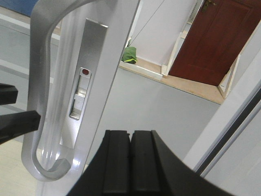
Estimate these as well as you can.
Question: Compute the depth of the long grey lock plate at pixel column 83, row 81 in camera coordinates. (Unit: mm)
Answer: approximately 290 millimeters

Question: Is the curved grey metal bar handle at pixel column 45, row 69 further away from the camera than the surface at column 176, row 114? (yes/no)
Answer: no

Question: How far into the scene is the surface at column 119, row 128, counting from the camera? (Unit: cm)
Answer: approximately 165.8 centimeters

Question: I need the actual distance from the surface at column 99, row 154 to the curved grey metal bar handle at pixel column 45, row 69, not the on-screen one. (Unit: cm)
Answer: approximately 17.3 centimeters

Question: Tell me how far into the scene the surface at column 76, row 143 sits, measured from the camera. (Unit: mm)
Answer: approximately 347 millimeters

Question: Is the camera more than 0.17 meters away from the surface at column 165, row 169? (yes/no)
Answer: no

